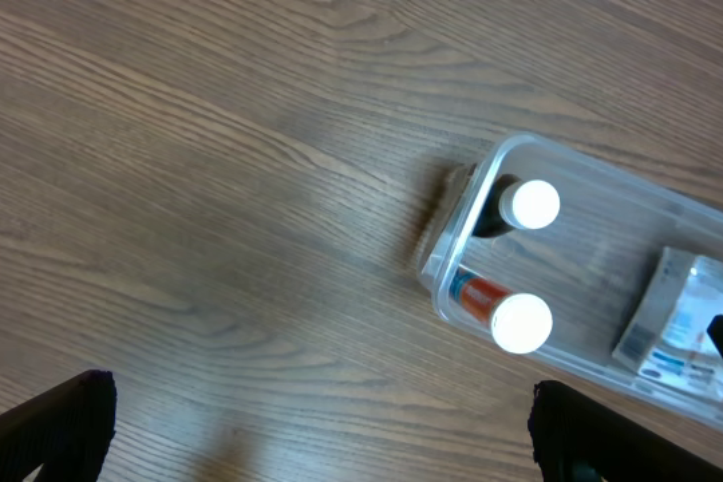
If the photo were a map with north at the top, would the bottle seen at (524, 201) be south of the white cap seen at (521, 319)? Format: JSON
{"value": "no"}
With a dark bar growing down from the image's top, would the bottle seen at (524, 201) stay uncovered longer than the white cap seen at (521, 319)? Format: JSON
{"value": "no"}
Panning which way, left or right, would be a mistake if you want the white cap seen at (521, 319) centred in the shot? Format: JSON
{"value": "left"}
